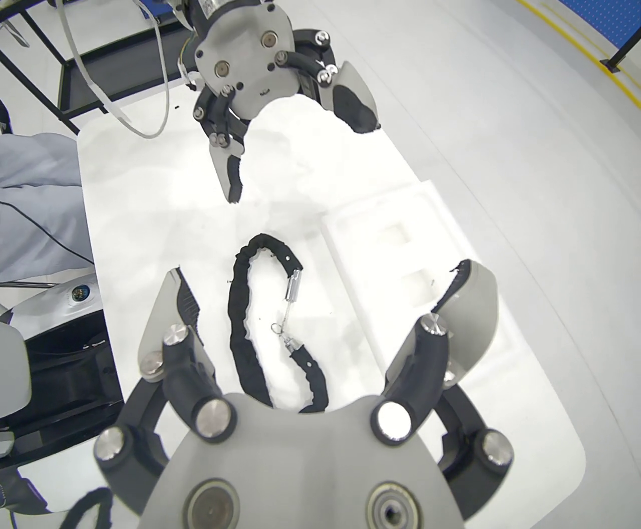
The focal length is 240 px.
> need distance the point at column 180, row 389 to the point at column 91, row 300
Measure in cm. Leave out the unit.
76
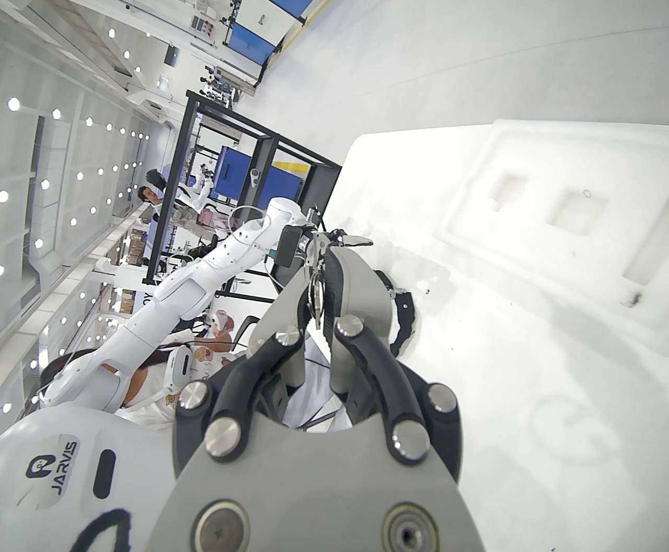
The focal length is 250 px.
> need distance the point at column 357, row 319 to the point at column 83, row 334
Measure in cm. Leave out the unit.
701
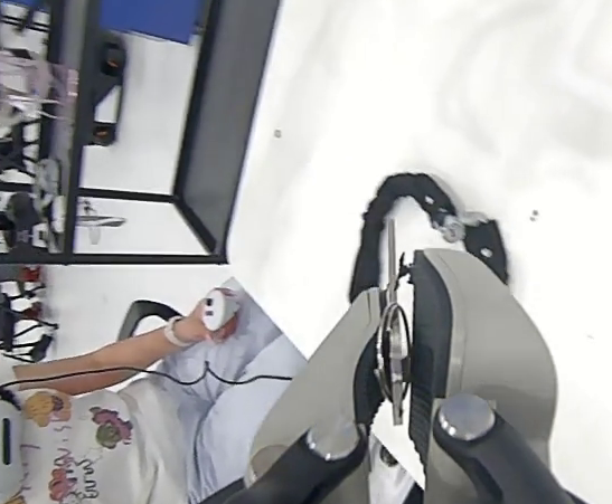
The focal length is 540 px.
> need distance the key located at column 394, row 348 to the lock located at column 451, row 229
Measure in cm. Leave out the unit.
35
